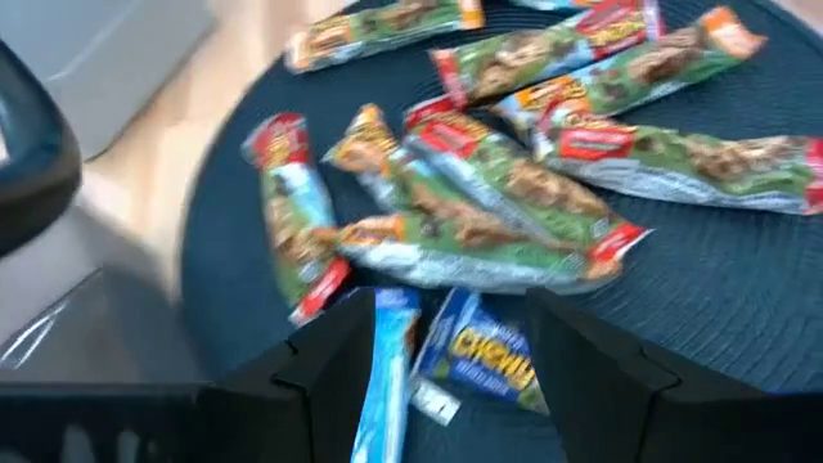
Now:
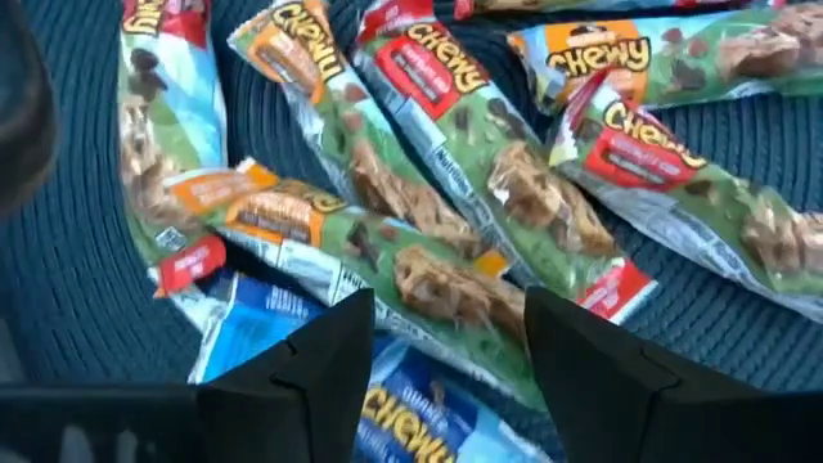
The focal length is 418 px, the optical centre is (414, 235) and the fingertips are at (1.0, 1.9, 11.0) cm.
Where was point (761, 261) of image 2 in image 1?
[716, 177]
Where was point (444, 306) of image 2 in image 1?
[489, 240]
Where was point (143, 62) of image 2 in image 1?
[279, 180]
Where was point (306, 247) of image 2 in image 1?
[396, 243]
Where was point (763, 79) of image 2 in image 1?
[671, 77]
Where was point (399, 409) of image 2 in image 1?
[484, 341]
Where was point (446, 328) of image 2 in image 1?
[494, 250]
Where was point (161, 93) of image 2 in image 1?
[291, 195]
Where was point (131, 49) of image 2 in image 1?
[272, 176]
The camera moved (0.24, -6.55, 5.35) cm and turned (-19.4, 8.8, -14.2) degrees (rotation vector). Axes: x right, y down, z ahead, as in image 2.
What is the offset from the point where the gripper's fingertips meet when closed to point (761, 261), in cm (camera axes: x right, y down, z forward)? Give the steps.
Same point in image 1: (716, 177)
Lens distortion: small
Without the rotation = (716, 177) rotated by (19.4, -8.8, 14.2) degrees = (667, 105)
Shift in y = 105 − 261 = -156 px
Pixels from centre = 105 − 235 = -130 px
Depth = (focal length × move down − pixels from centre × move ahead) / shift = (418 × (-6.55) − (-130) × 5.35) / (-156) = (-2737.9 − (-695.5)) / (-156) = -2042.4 / (-156) = 13.1 cm
Right of the camera ≈ 11.1 cm
Down from the camera ≈ 0.8 cm
From the fingertips = (right, down, depth) − fingertips = (11.1, 0.8, 13.1) − (1.0, 1.9, 11.0) = (10.1, -1.1, 2.1) cm
Between the fingers? no
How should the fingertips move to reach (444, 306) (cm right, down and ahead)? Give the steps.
Same point in image 1: (489, 240)
Lens distortion: small
Without the rotation = (489, 240) rotated by (19.4, -8.8, 14.2) degrees = (441, 107)
Shift in y = 107 − 306 = -199 px
Pixels from centre = 107 − 235 = -128 px
Depth = (focal length × move down − pixels from centre × move ahead) / shift = (418 × (-6.55) − (-128) × 5.35) / (-199) = (-2737.9 − (-684.8)) / (-199) = -2053.1 / (-199) = 10.3 cm
Right of the camera = (x − centre x) × depth / focal length = (444 − 414) × 10.3 / 418 = 0.7 cm
Down from the camera = (y − centre y) × depth / focal length = (306 − 235) × 10.3 / 418 = 1.7 cm
From the fingertips = (right, down, depth) − fingertips = (0.7, 1.7, 10.3) − (1.0, 1.9, 11.0) = (-0.3, -0.2, -0.7) cm
Between the fingers? yes
